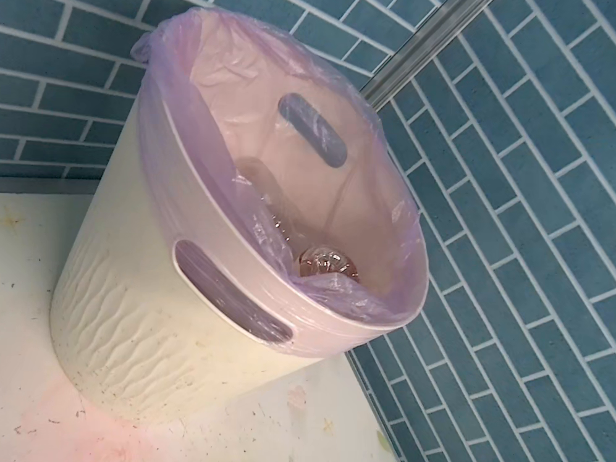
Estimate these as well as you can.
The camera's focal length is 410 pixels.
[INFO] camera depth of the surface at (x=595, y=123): 56.7 centimetres
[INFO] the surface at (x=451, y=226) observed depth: 67.0 centimetres
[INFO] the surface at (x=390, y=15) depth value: 59.7 centimetres
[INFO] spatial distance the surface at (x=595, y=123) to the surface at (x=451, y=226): 20.4 centimetres
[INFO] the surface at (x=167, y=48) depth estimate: 24.7 centimetres
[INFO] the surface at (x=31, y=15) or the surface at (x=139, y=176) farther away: The surface at (x=31, y=15)
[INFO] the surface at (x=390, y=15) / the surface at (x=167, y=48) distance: 43.0 centimetres
